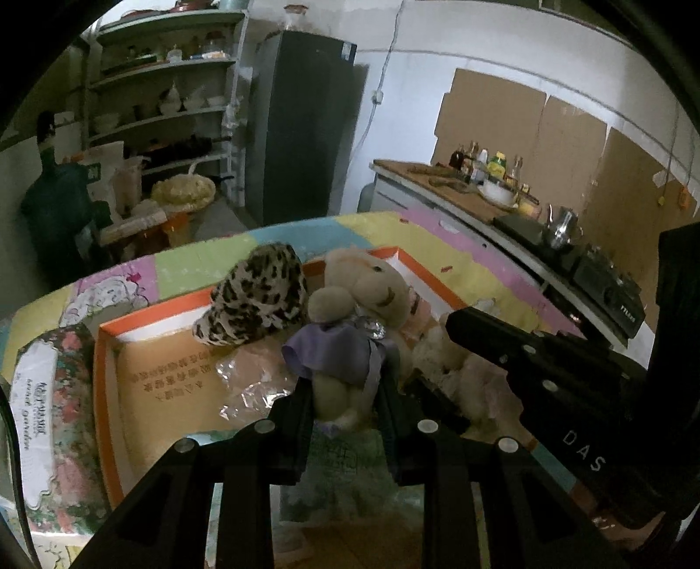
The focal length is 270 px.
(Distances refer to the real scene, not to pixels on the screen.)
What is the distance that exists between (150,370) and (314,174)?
196.3cm

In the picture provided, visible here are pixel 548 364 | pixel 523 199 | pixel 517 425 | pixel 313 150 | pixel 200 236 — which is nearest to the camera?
pixel 548 364

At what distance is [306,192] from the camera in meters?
1.891

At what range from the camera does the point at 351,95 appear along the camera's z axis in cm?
148.9

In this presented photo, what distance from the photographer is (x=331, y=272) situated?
14.1 cm

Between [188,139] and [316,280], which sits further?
[188,139]

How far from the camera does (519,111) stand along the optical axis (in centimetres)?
82.8

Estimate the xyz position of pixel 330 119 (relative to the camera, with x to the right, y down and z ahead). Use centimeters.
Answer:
(-12.5, -130.6, 155.6)

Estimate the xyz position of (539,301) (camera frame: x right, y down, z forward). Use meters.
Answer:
(0.284, -0.006, 0.325)

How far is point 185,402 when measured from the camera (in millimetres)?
148

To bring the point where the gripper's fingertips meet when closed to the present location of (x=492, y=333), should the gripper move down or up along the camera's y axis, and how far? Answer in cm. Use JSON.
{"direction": "up", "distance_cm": 2.1}

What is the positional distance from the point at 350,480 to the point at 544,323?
1.058 ft

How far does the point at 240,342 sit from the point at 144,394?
0.296 feet

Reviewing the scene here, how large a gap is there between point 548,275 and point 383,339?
2.508ft

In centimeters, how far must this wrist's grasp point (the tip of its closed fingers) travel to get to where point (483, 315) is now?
7.9

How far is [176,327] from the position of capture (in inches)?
7.15

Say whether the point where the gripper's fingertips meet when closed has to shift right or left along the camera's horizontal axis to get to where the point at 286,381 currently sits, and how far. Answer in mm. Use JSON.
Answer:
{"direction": "left", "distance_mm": 32}

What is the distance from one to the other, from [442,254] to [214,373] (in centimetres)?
32.2

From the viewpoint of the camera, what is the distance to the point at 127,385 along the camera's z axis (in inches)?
5.54

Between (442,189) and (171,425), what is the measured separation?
1.011m

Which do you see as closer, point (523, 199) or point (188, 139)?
point (523, 199)

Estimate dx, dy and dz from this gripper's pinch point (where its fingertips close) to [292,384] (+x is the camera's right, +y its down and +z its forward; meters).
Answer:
(-0.028, 0.006, 0.002)

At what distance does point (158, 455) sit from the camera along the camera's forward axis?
11.6cm

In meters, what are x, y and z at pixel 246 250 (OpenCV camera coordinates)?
(-0.117, -0.064, 0.292)

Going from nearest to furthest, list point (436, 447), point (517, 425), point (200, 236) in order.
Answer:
point (436, 447) → point (517, 425) → point (200, 236)

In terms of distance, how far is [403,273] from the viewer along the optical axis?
282 millimetres

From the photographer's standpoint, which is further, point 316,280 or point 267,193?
point 267,193
